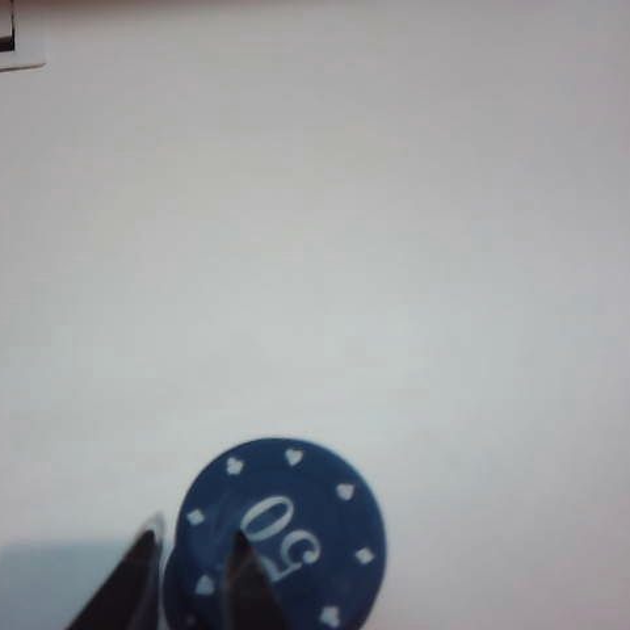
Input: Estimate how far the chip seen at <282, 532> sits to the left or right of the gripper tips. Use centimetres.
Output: 1.5 cm to the right
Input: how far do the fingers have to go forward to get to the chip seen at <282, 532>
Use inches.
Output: 0.6 in
